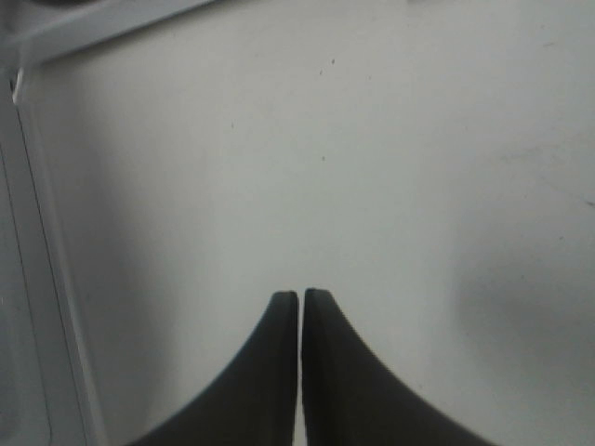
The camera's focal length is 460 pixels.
- the surface at (415, 222) z distance from camera (centimetres): 22
- the surface at (419, 351) z distance from camera (centimetres): 21
- the surface at (521, 409) z distance from camera (centimetres): 19
